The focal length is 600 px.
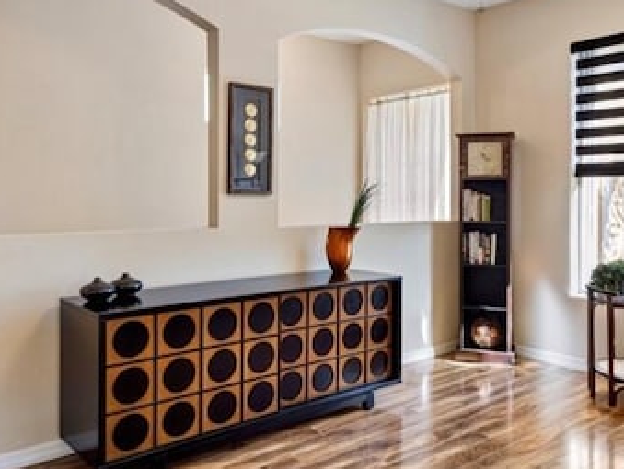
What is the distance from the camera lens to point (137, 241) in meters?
3.21

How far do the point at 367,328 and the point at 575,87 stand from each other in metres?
2.35

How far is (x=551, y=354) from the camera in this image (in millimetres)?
4451

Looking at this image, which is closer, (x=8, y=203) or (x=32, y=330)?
(x=32, y=330)

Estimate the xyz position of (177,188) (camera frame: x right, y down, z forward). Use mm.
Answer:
(-1066, -379, 4860)

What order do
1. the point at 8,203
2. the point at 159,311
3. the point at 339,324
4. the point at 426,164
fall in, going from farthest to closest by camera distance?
the point at 426,164 > the point at 8,203 > the point at 339,324 > the point at 159,311

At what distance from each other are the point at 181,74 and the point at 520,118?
271 cm

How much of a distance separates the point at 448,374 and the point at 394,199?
2.08 m

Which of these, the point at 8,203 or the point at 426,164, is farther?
the point at 426,164

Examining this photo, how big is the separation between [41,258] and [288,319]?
1237 millimetres

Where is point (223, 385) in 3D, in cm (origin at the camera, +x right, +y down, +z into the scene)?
(-42, 72, 301)

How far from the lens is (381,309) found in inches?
143

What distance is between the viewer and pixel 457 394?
149 inches

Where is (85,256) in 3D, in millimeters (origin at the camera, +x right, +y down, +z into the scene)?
(-1114, 101, 3057)

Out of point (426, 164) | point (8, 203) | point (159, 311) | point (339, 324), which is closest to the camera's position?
point (159, 311)

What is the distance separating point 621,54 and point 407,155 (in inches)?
86.1

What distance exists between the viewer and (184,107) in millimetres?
4854

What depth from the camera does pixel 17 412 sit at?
9.67 ft

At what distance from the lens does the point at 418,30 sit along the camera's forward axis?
4445 millimetres

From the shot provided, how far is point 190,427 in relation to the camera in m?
2.90

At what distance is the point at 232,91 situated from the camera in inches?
136

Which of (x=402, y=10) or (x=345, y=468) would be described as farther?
(x=402, y=10)

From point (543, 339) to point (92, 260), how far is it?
10.6 feet
